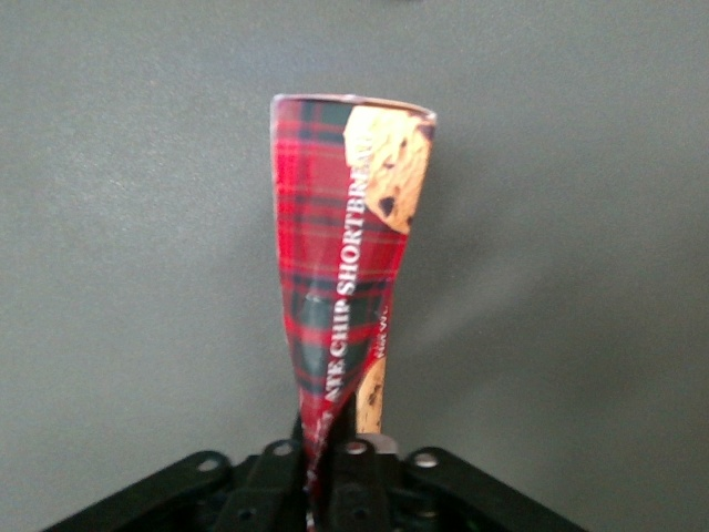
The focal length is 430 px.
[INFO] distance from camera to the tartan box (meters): 0.110
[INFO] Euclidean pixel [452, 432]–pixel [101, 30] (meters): 0.245
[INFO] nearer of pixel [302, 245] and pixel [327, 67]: pixel [302, 245]
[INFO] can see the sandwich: NO
